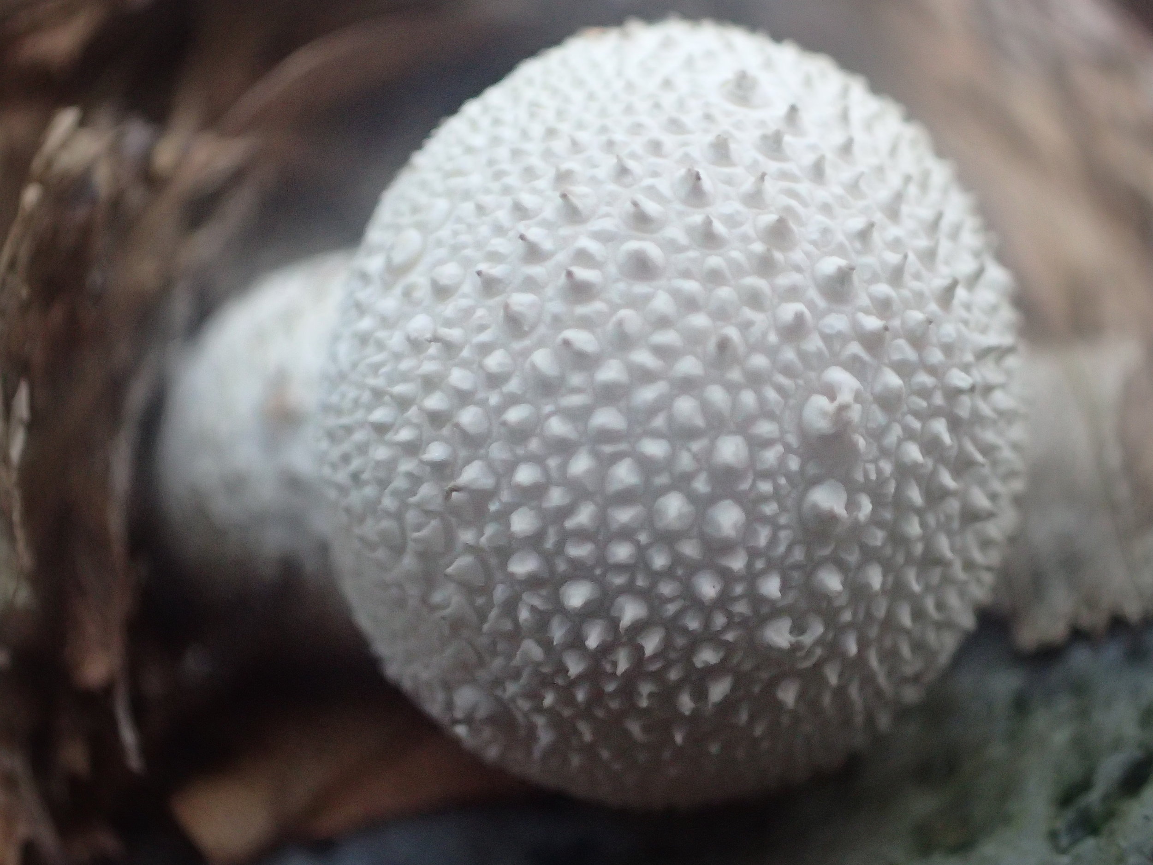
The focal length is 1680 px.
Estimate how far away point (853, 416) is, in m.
0.062
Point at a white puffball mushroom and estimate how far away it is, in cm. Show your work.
Location: (670, 419)
Endpoints: (624, 799), (722, 26)
Size in the image = sqrt((722 - 624)^2 + (799 - 26)^2) = 779 px
Actual size: about 3.0 cm
Depth = focal length * actual size / size in the image = 1680 * 3.0 / 779 = 6.5 cm
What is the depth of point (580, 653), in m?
0.065
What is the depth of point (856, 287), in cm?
6.3
